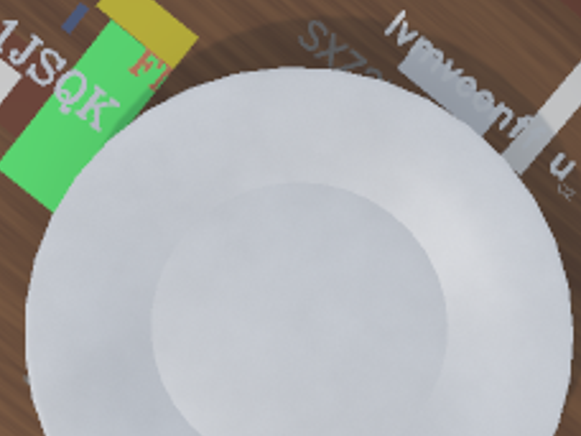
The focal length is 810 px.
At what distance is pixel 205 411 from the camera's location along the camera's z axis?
0.333 metres

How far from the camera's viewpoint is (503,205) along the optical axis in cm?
30.0

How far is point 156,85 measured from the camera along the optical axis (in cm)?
31.6

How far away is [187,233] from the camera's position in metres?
0.321

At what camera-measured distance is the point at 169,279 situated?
324mm

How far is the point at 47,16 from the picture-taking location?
12.33 inches

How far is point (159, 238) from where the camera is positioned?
0.319 metres

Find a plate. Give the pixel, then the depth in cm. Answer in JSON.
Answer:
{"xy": [299, 330], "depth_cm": 32.5}

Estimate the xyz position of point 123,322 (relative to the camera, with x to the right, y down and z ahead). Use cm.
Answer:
(-6.6, 4.0, 32.4)

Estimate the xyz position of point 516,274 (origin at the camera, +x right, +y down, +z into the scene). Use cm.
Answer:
(8.5, 2.1, 30.6)

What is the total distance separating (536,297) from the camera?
0.305 metres
